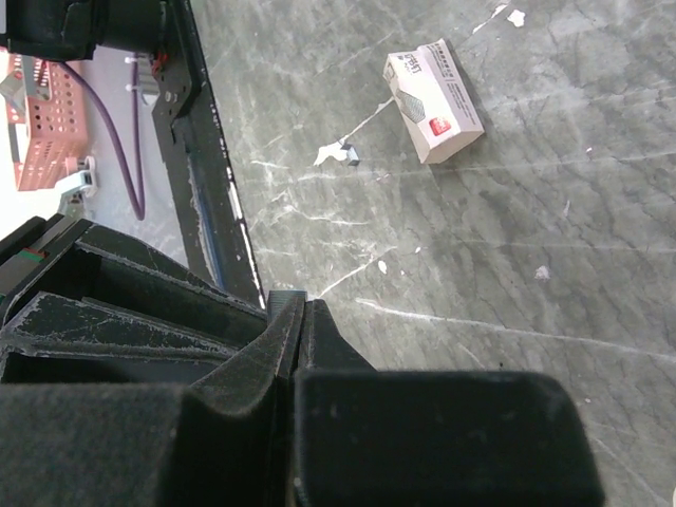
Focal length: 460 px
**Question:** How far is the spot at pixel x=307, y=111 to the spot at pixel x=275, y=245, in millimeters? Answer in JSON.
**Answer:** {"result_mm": 105}

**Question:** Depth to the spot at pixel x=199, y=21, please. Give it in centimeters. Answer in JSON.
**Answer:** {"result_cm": 42.2}

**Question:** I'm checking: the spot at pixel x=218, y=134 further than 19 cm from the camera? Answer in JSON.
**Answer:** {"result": true}

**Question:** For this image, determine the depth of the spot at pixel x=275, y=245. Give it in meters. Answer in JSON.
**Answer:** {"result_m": 0.357}

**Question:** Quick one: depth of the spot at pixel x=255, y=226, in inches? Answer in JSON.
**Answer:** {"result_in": 14.8}

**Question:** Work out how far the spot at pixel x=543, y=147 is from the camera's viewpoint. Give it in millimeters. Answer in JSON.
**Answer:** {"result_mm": 198}

